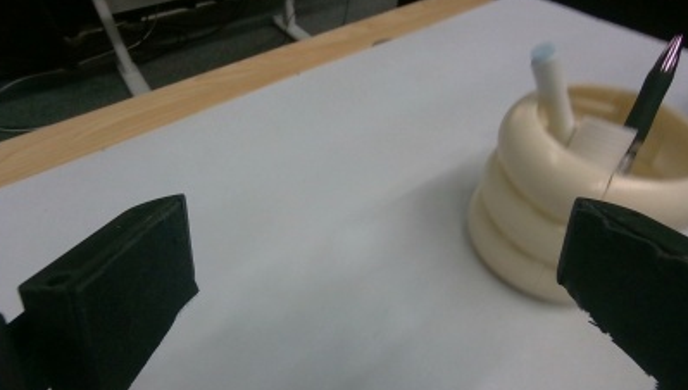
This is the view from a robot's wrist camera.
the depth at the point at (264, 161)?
0.311 m
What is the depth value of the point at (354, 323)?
0.221 m
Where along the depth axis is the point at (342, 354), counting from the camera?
0.209 m
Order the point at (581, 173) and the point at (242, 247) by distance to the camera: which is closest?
the point at (581, 173)
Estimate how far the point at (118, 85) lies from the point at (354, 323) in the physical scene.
1.678 m
